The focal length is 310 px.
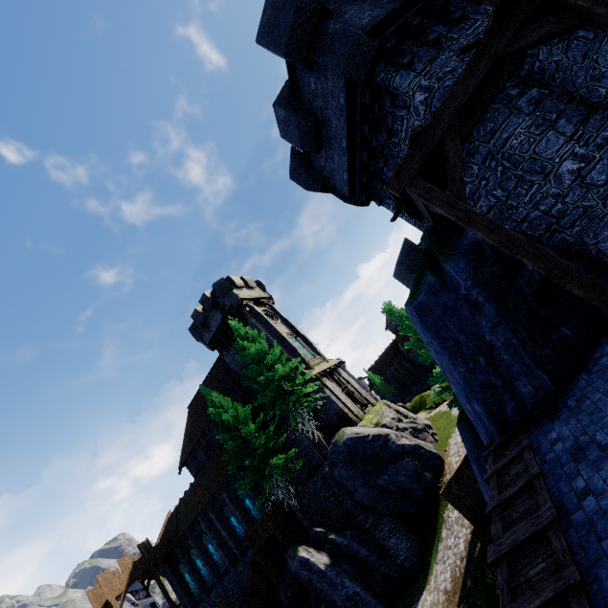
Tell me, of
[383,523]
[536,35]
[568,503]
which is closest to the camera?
[568,503]

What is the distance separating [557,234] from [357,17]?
7457 mm

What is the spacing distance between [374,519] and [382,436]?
18.8 feet

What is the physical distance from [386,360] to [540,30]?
66183 mm

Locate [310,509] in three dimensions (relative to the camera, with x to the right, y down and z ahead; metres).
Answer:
(0.55, 16.59, 24.64)

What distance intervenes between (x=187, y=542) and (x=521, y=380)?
39762 millimetres

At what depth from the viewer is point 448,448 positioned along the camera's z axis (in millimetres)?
21928

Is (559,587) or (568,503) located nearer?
(559,587)

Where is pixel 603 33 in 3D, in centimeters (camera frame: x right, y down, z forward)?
(485, -436, 495)

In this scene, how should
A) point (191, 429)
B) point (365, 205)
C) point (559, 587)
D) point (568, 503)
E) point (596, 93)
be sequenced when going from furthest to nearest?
point (191, 429) → point (365, 205) → point (596, 93) → point (568, 503) → point (559, 587)

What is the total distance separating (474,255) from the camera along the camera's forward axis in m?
6.98

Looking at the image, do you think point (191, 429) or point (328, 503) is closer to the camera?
point (328, 503)

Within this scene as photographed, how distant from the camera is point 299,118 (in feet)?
33.5

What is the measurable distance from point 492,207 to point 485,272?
8.77 ft

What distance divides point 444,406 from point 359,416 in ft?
37.3

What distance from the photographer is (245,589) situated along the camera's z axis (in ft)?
92.6

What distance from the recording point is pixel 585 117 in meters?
6.31

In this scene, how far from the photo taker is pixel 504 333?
6.40 m

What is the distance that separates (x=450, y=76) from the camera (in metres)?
7.32

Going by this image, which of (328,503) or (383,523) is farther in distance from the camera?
(328,503)

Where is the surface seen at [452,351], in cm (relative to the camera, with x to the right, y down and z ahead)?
(362, 117, 747)

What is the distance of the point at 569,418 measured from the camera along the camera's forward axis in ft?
17.1

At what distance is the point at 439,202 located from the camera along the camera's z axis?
580 centimetres
